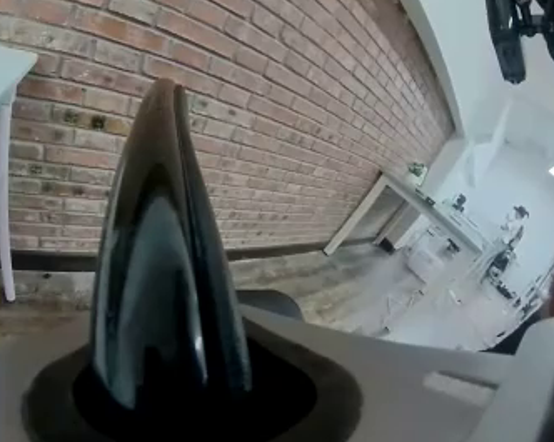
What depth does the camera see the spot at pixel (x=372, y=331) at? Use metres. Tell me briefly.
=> The distance from the camera to the spot at pixel (x=372, y=331) is 1.583m.
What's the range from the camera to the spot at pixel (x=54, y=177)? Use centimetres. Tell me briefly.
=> The distance from the camera to the spot at pixel (x=54, y=177) is 48.7cm.
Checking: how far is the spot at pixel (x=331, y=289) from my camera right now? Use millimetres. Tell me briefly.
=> In camera coordinates, the spot at pixel (x=331, y=289) has a depth of 1685mm.
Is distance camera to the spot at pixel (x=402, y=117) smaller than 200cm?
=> Yes.
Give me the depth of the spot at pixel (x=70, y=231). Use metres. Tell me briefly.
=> Measured from the camera, the spot at pixel (x=70, y=231) is 0.631m away.
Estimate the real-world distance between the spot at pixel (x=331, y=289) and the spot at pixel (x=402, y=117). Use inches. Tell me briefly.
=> The distance from the spot at pixel (x=331, y=289) to the spot at pixel (x=402, y=117) is 44.3in.
